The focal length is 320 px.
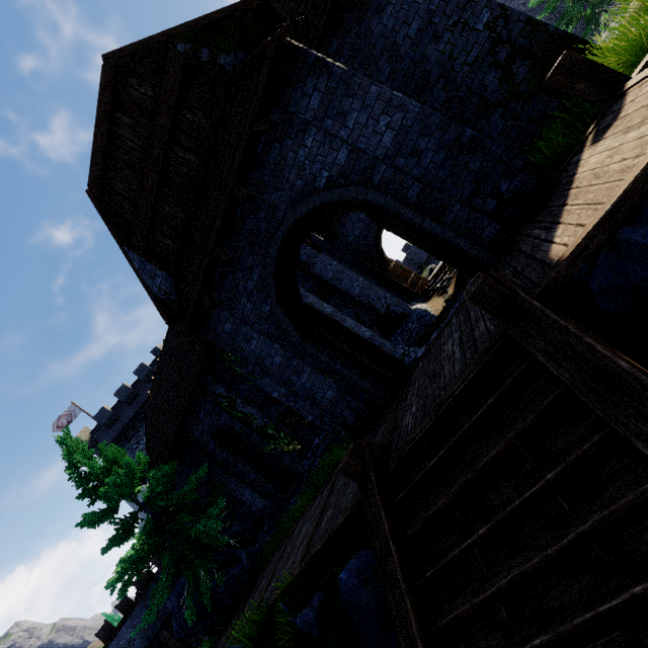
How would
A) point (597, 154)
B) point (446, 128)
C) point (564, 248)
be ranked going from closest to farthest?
point (564, 248) → point (597, 154) → point (446, 128)

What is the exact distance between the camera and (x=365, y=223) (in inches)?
683

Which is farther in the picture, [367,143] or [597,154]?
[367,143]

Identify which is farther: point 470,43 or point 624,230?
point 470,43

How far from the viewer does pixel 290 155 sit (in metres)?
6.25

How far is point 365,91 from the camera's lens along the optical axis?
5477 millimetres

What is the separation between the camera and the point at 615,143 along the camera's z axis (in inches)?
146

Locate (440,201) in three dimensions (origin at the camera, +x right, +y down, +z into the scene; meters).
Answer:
(2.04, -2.13, 5.65)

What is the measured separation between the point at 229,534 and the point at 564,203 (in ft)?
50.0

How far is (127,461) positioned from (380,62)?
15.0 metres

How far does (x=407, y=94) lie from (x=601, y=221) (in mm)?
6804

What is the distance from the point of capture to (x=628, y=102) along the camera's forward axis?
4.12 metres

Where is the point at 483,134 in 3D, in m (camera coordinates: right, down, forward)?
(3.74, -4.45, 7.59)

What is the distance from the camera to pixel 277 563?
28.3 feet

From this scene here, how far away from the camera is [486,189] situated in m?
5.34

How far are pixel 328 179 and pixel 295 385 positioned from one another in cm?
461

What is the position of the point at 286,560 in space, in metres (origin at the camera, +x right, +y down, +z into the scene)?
(-0.92, 5.71, 7.82)

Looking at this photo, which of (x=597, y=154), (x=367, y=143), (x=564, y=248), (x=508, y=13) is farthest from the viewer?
(x=508, y=13)

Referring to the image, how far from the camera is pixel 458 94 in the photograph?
7520 mm

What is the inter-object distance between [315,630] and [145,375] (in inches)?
1276

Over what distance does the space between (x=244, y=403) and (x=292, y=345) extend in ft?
19.5

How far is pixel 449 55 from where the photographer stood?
736cm

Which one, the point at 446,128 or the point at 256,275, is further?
the point at 256,275
